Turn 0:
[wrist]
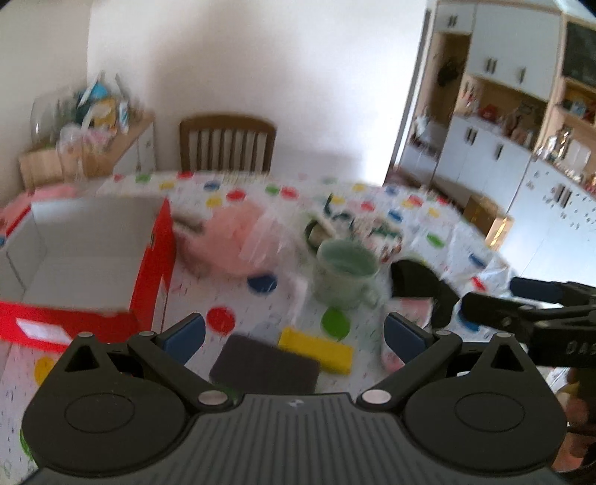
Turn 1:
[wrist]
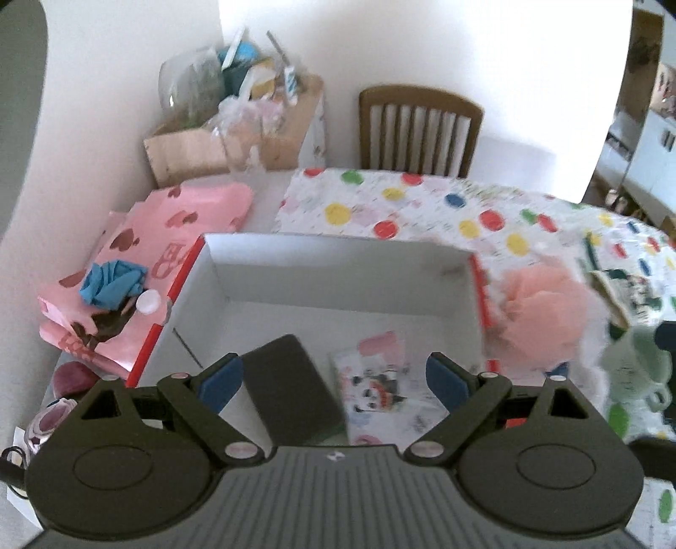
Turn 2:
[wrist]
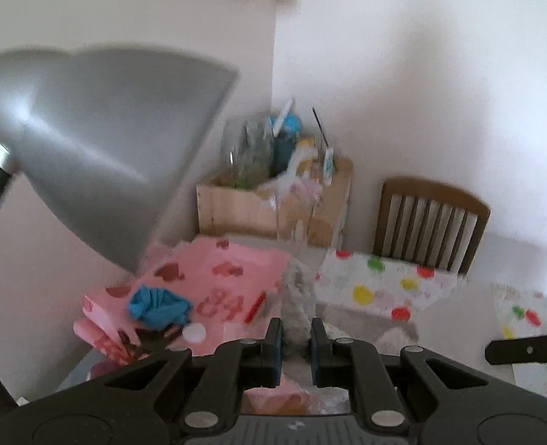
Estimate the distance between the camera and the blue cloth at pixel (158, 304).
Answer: 0.467 meters.
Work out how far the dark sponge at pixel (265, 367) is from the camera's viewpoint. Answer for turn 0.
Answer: 0.269 meters.
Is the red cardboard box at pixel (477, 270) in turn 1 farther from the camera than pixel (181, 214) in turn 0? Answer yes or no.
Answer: No.
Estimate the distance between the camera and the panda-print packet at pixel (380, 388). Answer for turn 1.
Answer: 0.275 meters.
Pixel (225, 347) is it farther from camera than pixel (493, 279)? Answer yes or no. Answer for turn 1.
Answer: No.
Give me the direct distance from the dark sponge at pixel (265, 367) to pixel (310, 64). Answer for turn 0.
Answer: 1.258 meters.
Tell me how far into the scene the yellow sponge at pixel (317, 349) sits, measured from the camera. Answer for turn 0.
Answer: 0.315 meters.
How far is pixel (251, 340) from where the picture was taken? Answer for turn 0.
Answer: 0.294 meters.
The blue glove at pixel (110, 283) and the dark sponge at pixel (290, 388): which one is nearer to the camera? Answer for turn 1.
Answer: The dark sponge.
